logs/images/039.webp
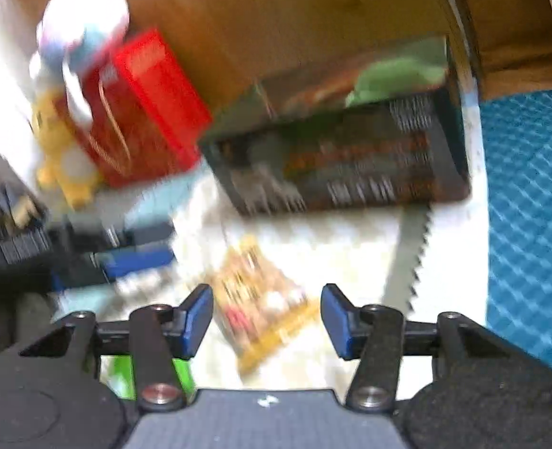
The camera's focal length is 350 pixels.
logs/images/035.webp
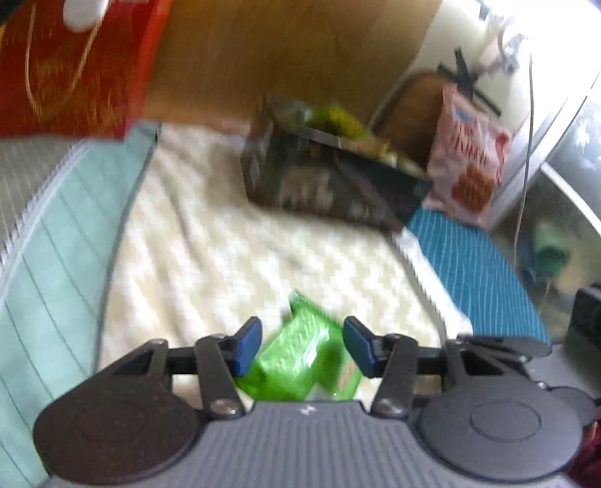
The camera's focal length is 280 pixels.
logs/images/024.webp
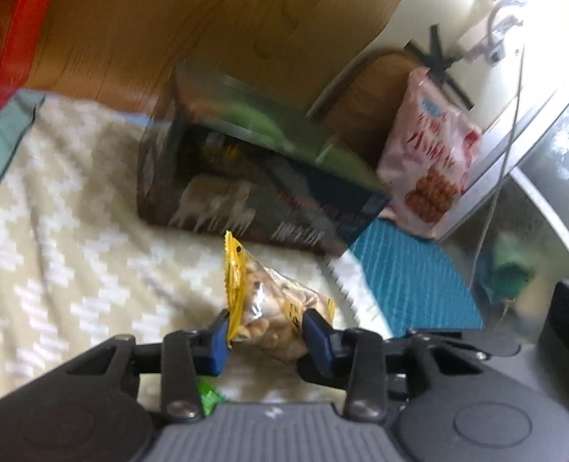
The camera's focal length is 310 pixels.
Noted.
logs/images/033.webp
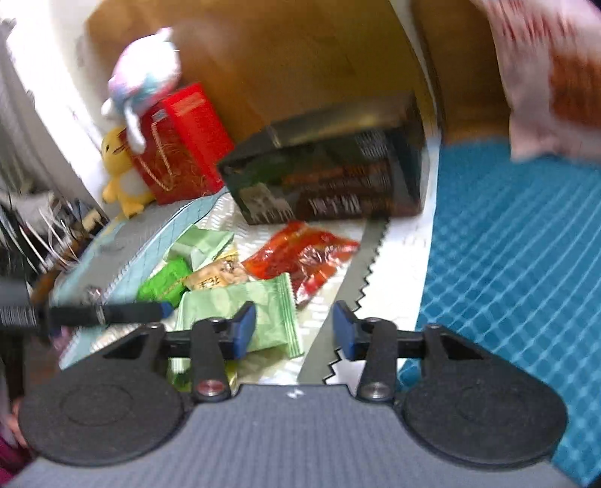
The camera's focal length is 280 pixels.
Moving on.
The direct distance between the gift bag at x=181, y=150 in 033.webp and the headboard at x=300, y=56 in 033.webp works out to 25.5 cm.
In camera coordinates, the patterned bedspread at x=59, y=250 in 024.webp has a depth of 13.8 cm.
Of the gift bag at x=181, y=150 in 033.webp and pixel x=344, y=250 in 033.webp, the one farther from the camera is the gift bag at x=181, y=150 in 033.webp.
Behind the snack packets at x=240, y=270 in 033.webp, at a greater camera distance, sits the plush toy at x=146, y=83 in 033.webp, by 10.7 cm.
